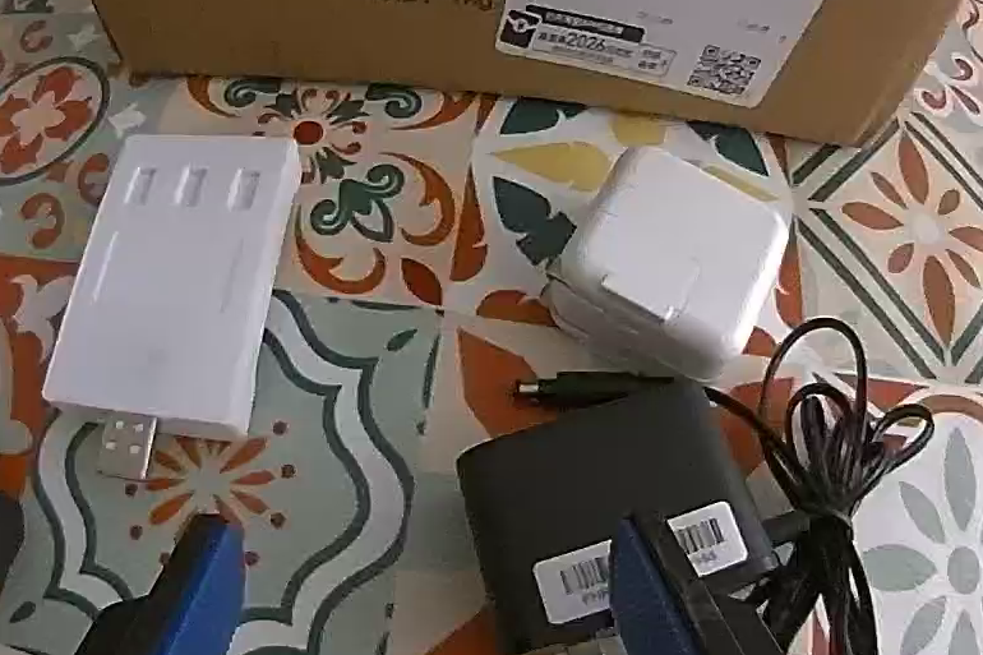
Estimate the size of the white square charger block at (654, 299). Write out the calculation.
Real span ≈ 5.0 cm
Endpoints: (631, 372), (698, 166)
Span in the image = √((698 − 631)² + (372 − 166)²) = 217 px
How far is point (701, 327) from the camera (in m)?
0.155
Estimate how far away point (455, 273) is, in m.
0.194
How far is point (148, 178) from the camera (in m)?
0.189
